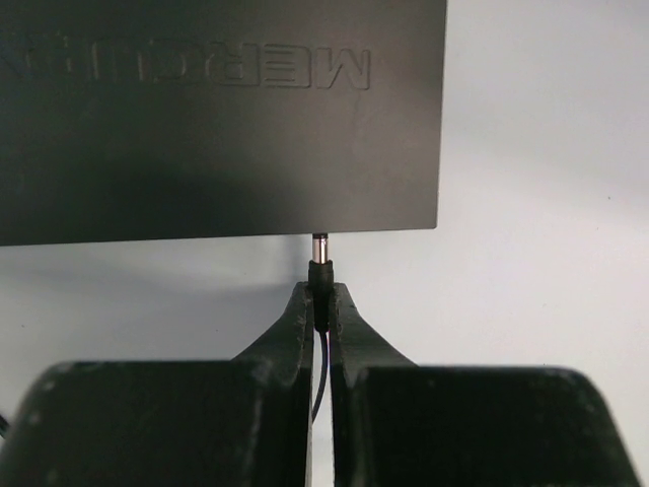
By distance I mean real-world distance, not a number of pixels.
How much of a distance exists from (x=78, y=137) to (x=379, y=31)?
8.6cm

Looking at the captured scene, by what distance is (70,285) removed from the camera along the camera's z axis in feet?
0.44

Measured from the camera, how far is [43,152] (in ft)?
0.33

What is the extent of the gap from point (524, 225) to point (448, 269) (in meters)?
0.04

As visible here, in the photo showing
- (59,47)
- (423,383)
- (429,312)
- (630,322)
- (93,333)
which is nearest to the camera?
(423,383)

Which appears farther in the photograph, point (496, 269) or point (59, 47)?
point (496, 269)

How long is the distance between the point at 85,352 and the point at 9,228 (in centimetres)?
5.6

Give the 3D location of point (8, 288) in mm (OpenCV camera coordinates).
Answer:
(-106, 14, 130)

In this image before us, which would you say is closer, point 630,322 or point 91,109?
point 91,109

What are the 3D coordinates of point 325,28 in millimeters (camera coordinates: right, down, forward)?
(-1, -59, 107)

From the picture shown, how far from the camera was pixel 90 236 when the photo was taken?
0.357 feet

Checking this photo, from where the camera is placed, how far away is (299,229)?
0.12 m

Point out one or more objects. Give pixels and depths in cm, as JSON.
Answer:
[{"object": "small black barrel plug", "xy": [321, 272], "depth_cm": 13.3}, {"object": "switch", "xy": [223, 122], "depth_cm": 10.8}]

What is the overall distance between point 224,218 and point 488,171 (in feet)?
0.34

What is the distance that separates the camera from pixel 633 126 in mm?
166

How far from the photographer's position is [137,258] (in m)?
0.14

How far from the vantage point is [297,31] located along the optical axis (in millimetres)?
106

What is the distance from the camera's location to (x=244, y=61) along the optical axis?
0.11m
